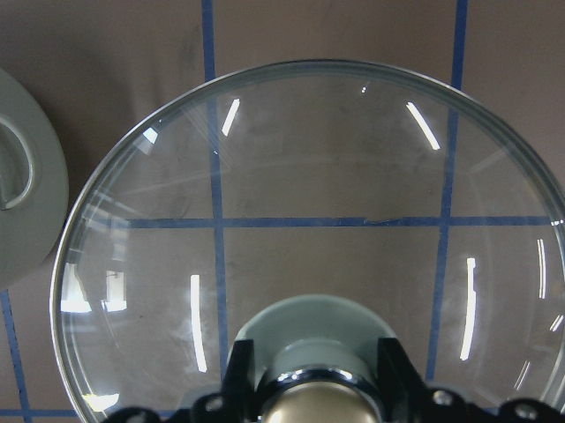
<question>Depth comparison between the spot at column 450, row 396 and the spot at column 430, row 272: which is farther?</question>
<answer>My answer is the spot at column 430, row 272.</answer>
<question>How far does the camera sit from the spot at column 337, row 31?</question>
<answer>Estimated at 37.9 cm.</answer>
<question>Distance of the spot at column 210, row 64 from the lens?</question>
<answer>Close to 38.8 cm.</answer>
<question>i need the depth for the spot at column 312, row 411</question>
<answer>12.3 cm from the camera.</answer>
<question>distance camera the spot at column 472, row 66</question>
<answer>Approximately 38.5 cm.</answer>
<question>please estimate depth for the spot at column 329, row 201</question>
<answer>It's roughly 41.7 cm from the lens.</answer>
